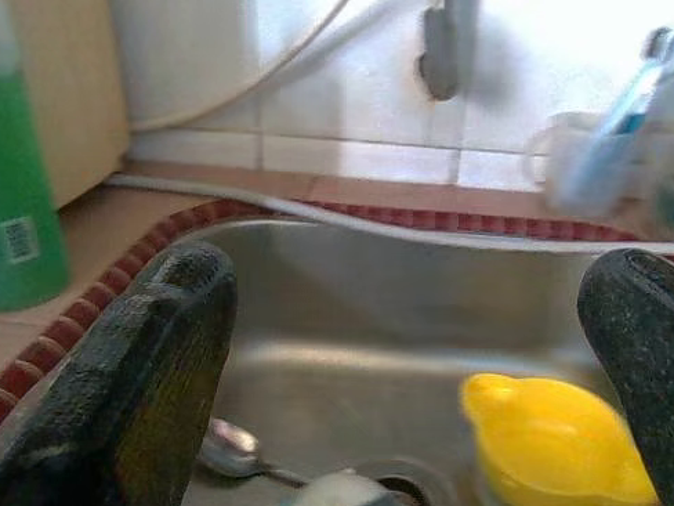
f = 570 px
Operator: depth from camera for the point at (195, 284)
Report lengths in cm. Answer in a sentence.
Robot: Looking through the camera, the point at (195, 284) is about 8.6 centimetres away.
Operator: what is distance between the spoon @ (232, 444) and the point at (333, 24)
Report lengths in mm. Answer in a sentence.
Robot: In the real scene, the spoon @ (232, 444) and the point at (333, 24) are separated by 348 millimetres, point to point.
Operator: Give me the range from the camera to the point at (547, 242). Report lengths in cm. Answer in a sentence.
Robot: Relative to the camera, the point at (547, 242) sits at a depth of 43.5 centimetres.
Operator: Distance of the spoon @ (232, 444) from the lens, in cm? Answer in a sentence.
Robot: The range from the camera to the spoon @ (232, 444) is 42.2 centimetres.
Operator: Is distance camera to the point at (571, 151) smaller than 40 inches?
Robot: Yes
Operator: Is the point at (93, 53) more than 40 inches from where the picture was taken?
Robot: No
